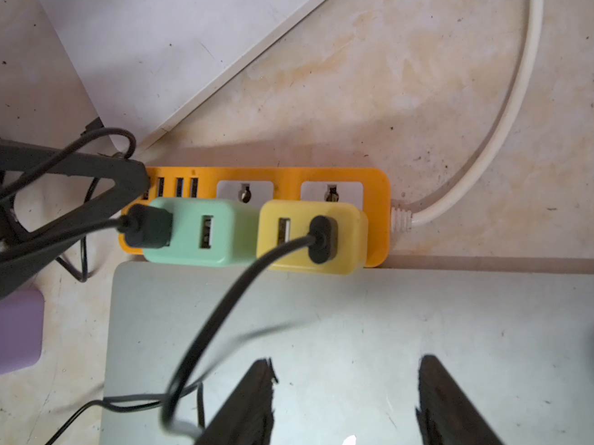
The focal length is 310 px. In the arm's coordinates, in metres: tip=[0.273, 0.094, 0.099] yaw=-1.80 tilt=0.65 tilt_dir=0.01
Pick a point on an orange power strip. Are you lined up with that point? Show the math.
Orange power strip: at (375, 189)
Going straight down, the gripper lands at: (366, 334)
Error right in the picture ≈ 0.007 m
Error up in the picture ≈ 0.072 m
Picture right, in the arm's axes = (cos(yaw), sin(yaw)) = (cos(-1.80), sin(-1.80)) = (-0.227, -0.974)
Picture up, in the arm's axes = (-sin(yaw), cos(yaw)) = (0.974, -0.227)
Move = error right × picture right + error up × picture up = 0.007 × (-0.227, -0.974) + 0.072 × (0.974, -0.227) = (0.069, -0.023) m
Target = tip + move = (0.273, 0.094) + (0.069, -0.023) = (0.342, 0.071) m
Length of the move = √(0.069² + (-0.023)²) = 0.073 m
Lined up (within 0.02 m)? 0.073 ≥ 0.02, so no
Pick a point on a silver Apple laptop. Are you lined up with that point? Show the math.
Silver Apple laptop: at (515, 366)
Going straight down, the gripper lands at: (366, 334)
Error right in the picture ≈ 0.076 m
Error up in the picture ≈ -0.012 m
Picture right, in the arm's axes = (cos(yaw), sin(yaw)) = (cos(-1.80), sin(-1.80)) = (-0.227, -0.974)
Picture up, in the arm's axes = (-sin(yaw), cos(yaw)) = (0.974, -0.227)
Move = error right × picture right + error up × picture up = 0.076 × (-0.227, -0.974) + (-0.012) × (0.974, -0.227) = (-0.029, -0.071) m
Target = tip + move = (0.273, 0.094) + (-0.029, -0.071) = (0.244, 0.023) m
Length of the move = √((-0.029)² + (-0.071)²) = 0.077 m
Lined up (within 0.02 m)? 0.077 ≥ 0.02, so no
